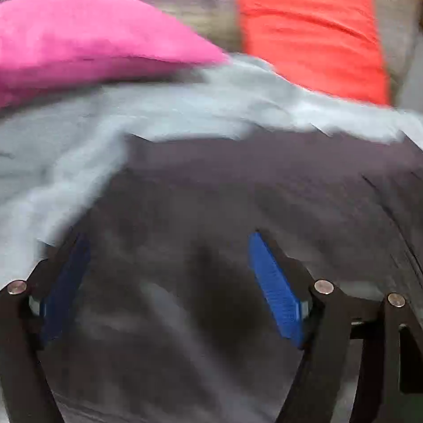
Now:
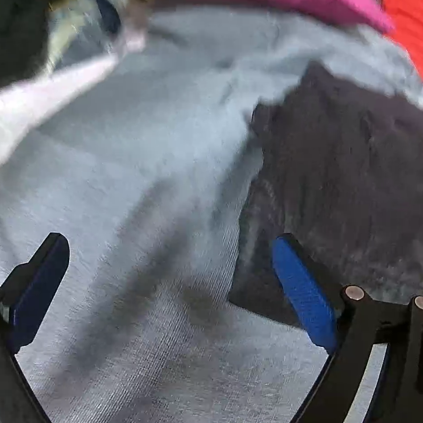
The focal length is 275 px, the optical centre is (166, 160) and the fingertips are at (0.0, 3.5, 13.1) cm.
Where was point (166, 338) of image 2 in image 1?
out of view
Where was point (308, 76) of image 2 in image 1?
[132, 153]
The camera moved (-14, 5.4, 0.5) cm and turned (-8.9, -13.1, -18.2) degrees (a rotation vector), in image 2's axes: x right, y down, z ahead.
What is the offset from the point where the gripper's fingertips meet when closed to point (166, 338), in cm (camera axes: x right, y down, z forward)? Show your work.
Match in image 1: out of view, so can't triangulate
Depth by eye ~ 14.0 cm
Right of the camera ~ -0.1 cm
Down from the camera ~ 10.7 cm
From the fingertips = (right, down, depth) - fingertips = (-0.1, 10.7, 14.0) - (0.0, 3.5, 13.1) = (-0.1, 7.2, 0.9) cm
Would the fingertips close on that exact spot? no
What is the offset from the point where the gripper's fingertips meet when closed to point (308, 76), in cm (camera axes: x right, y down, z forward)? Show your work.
Match in image 1: (132, 153)
Lens distortion: too large to triangulate
Depth by eye ~ 27.7 cm
Right of the camera ~ 16.4 cm
Down from the camera ~ -9.8 cm
From the fingertips = (right, down, depth) - fingertips = (16.4, -9.8, 27.7) - (0.0, 3.5, 13.1) = (16.4, -13.3, 14.6) cm
Would the fingertips close on that exact spot? no
